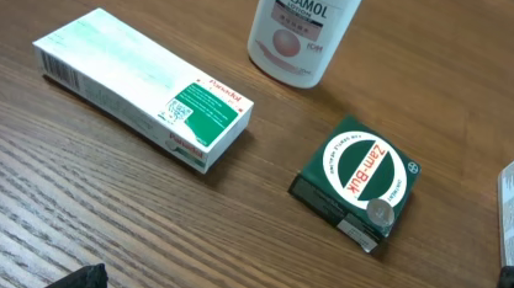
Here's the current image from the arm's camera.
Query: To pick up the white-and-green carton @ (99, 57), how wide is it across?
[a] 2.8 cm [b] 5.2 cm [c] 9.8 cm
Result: b
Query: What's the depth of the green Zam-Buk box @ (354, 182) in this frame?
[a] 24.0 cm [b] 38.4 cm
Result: a
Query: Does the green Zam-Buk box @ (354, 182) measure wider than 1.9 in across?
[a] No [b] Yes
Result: b
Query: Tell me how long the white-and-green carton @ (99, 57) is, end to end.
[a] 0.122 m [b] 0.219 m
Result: a
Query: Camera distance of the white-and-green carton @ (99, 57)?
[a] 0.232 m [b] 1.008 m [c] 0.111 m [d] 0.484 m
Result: a
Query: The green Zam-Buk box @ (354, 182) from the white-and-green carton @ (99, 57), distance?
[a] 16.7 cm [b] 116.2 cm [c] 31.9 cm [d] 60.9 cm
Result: a
